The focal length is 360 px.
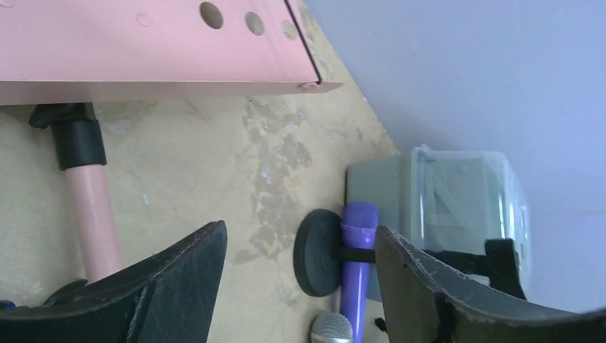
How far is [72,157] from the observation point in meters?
0.207

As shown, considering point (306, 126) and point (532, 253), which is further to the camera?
point (532, 253)

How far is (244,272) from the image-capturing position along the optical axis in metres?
0.352

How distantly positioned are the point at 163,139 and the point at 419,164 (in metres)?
0.307

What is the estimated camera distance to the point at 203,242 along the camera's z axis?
0.387 feet

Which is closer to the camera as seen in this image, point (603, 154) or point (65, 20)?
point (65, 20)

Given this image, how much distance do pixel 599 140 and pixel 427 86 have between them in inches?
11.81

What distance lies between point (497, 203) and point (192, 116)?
35.1 centimetres

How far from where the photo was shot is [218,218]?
33.0 cm

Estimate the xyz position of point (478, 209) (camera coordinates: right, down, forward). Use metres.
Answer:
(0.207, 0.045, 0.411)

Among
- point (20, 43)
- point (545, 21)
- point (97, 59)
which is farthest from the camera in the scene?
point (545, 21)

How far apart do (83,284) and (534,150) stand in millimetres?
681

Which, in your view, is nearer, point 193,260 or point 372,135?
point 193,260

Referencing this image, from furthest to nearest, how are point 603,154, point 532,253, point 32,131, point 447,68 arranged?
point 532,253, point 603,154, point 447,68, point 32,131

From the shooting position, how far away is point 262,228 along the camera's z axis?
1.235 ft

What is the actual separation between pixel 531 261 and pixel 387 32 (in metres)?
0.534

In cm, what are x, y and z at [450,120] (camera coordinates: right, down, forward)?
(25.3, -8.8, 60.0)

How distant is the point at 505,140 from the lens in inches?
24.00

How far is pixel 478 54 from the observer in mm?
471

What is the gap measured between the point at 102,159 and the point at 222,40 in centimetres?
11.1

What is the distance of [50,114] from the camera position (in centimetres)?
20.4

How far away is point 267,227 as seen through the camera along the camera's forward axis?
38.3 cm

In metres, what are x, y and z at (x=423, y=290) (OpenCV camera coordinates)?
(0.028, 0.027, 0.081)
